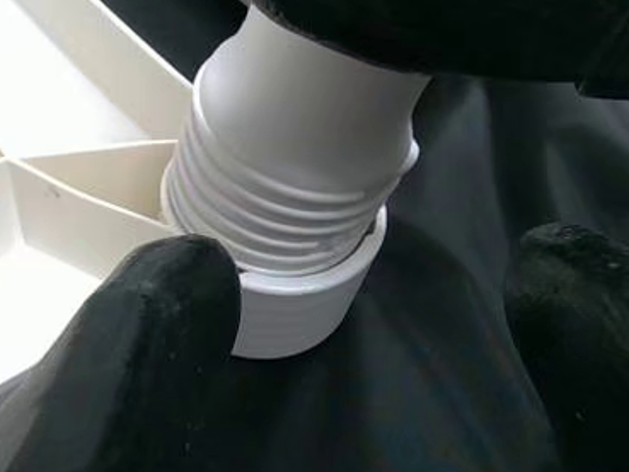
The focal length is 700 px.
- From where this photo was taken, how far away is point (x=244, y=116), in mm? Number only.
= 144
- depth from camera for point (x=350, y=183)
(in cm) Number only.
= 15
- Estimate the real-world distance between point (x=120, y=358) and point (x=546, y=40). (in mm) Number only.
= 66
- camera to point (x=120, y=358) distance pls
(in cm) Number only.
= 7
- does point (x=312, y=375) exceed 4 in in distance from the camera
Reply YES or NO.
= YES
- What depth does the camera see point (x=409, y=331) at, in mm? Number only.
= 214
